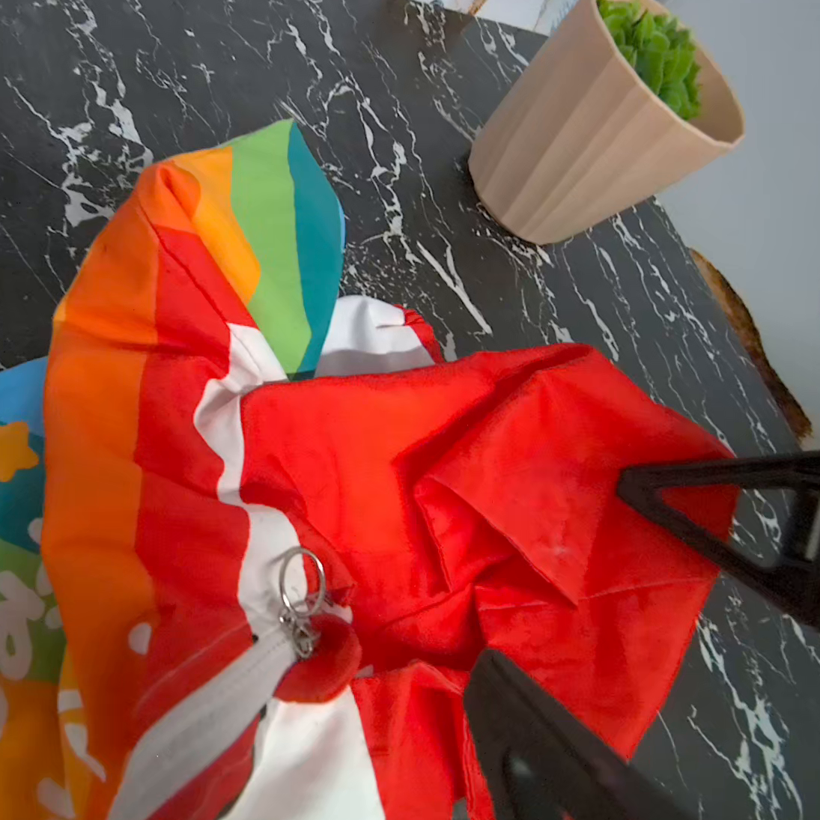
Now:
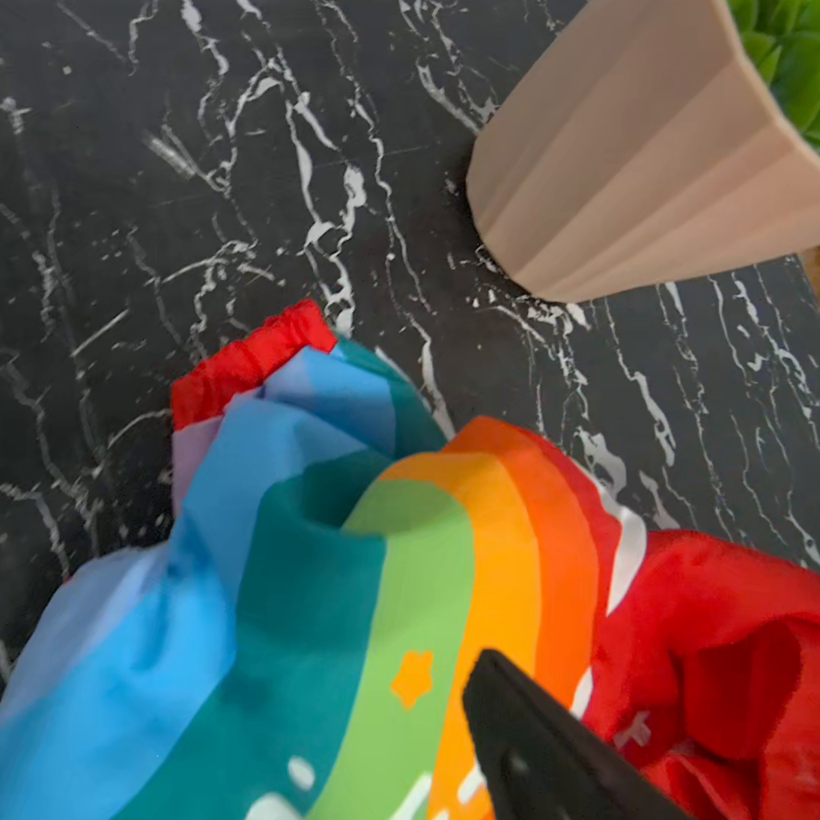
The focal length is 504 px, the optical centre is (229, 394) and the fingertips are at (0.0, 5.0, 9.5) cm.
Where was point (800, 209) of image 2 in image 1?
[657, 140]
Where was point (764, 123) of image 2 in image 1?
[632, 86]
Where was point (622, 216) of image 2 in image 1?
[565, 158]
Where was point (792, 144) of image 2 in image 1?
[648, 95]
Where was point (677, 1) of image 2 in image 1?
[584, 33]
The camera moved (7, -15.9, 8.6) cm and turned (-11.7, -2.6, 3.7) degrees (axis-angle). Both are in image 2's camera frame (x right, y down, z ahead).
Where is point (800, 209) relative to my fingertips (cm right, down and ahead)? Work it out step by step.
Same point in image 1: (657, 140)
Lens distortion: small
Without the rotation = (657, 140) rotated by (11.7, 2.6, -3.7) degrees = (744, -58)
Disparity in y = -58 - 209 = -267 px
Pixels from centre = -58 - 394 = -452 px
Depth = (focal length * move down - pixels from centre * move ahead) / disparity = (504 * (-15.9) - (-452) * 8.6) / (-267) = (-8013.6 - (-3887.2)) / (-267) = -4126.4 / (-267) = 15.5 cm
Right of the camera ≈ 17.6 cm
Down from the camera ≈ -5.3 cm
Offset = (right, down, depth) - fingertips = (17.6, -5.3, 15.5) - (0.0, 5.0, 9.5) = (17.6, -10.3, 6.0) cm
Would the fingertips close on that exact spot? no
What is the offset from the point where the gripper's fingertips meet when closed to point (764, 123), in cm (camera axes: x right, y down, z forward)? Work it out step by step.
Same point in image 1: (632, 86)
Lens distortion: small, but non-square pixels can throw off triangulation
Depth ≈ 14.8 cm
Right of the camera ≈ 15.8 cm
Down from the camera ≈ -7.5 cm
Offset = (right, down, depth) - fingertips = (15.8, -7.5, 14.8) - (0.0, 5.0, 9.5) = (15.8, -12.5, 5.3) cm
Would the fingertips close on that exact spot? no
